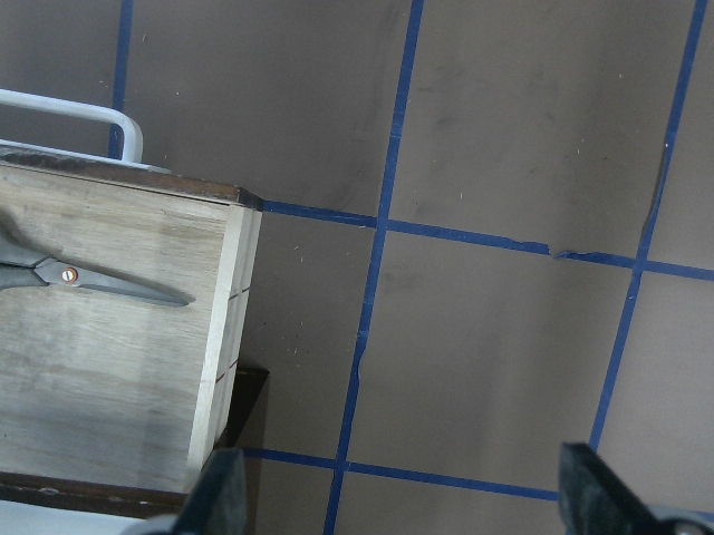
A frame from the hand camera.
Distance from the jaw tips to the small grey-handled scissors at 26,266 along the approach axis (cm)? Roughly 19.1 centimeters.
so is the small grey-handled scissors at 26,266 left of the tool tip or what yes
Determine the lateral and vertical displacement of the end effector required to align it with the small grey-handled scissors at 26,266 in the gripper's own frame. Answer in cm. You'd move 23.9 centimeters left and 4.0 centimeters up.
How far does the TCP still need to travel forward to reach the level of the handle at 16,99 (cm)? About 16.6 centimeters.
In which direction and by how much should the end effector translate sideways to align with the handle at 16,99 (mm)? Approximately 222 millimeters left.
